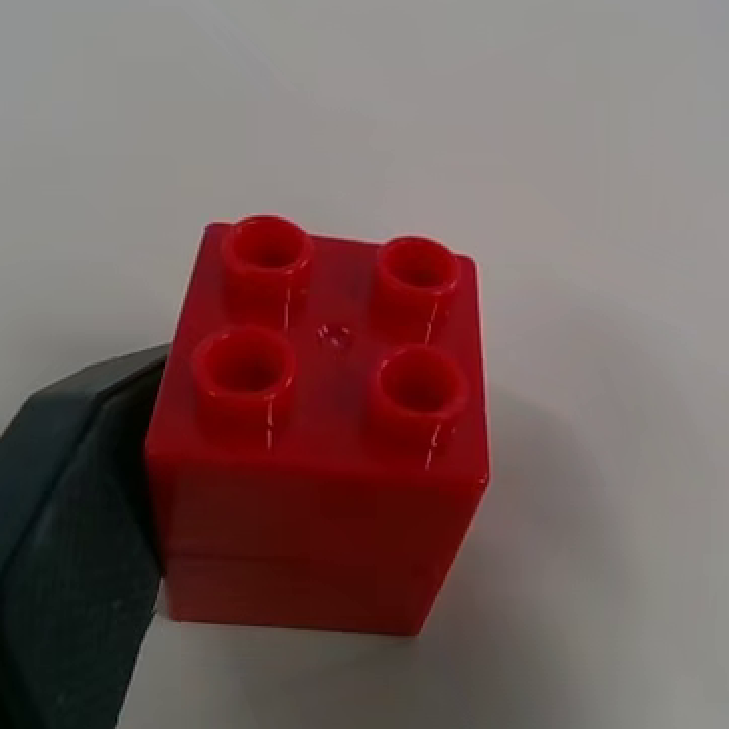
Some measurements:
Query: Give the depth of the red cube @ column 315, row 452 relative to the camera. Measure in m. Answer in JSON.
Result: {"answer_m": 0.072}
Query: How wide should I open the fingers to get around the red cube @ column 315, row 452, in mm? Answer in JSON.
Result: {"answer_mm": 31}
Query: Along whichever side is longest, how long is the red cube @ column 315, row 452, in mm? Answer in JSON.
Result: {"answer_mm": 45}
